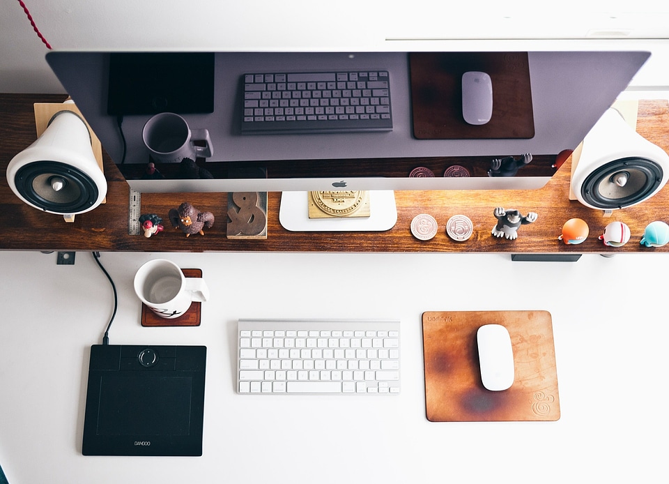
[request] Give me the range from the camera to the monitor stand.
[reply] 1059mm
[request] Figure out the depth difference between the black drawing tablet seen at (144, 400) and the closer imac computer monitor seen at (348, 159)
[reply] 197mm
[request] distance from the white keyboard seen at (318, 357) to the black drawing tablet seen at (144, 400)?
[reply] 298mm
[request] Tell me how far into the scene the white keyboard seen at (318, 357) sits, measured from the camera.
[reply] 1114mm
[request] depth of the surface at (578, 20)
[reply] 979mm
